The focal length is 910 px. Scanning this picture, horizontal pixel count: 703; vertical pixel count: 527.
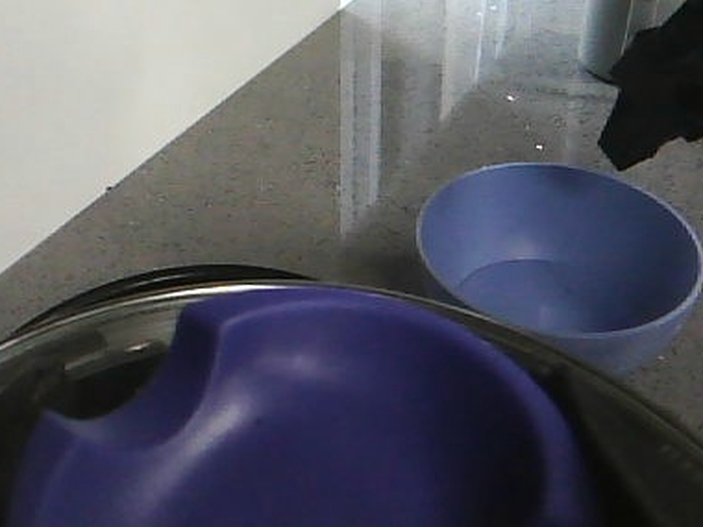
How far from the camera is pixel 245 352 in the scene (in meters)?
0.11

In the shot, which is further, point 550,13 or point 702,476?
point 550,13

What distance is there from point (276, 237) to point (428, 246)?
0.415 feet

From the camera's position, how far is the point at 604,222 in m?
0.55

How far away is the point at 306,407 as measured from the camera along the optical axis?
0.11 meters

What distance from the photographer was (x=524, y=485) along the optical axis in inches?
3.98

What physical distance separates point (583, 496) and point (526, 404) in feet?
0.04

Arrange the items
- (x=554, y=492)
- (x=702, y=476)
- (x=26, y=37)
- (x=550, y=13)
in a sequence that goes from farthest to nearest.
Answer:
1. (x=550, y=13)
2. (x=26, y=37)
3. (x=702, y=476)
4. (x=554, y=492)

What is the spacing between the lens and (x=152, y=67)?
63.5 cm

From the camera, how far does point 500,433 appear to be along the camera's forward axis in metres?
0.10

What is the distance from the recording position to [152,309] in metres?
0.21

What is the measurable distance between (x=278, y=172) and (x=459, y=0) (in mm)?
345

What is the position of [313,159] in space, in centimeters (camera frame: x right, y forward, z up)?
(-2.8, 66.8, 7.6)

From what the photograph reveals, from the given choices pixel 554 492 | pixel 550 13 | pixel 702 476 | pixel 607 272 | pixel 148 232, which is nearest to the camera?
pixel 554 492

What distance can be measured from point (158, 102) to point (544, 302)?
0.31 metres

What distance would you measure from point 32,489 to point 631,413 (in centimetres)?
6.4

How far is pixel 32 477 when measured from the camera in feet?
0.31

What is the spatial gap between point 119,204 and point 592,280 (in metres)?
0.31

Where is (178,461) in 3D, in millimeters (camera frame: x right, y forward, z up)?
(-19, 102, -21)

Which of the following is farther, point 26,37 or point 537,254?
point 537,254

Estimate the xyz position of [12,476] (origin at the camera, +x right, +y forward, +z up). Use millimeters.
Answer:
(-38, 103, -23)

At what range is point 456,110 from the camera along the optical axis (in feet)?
2.39

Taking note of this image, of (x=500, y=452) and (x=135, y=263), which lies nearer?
(x=500, y=452)
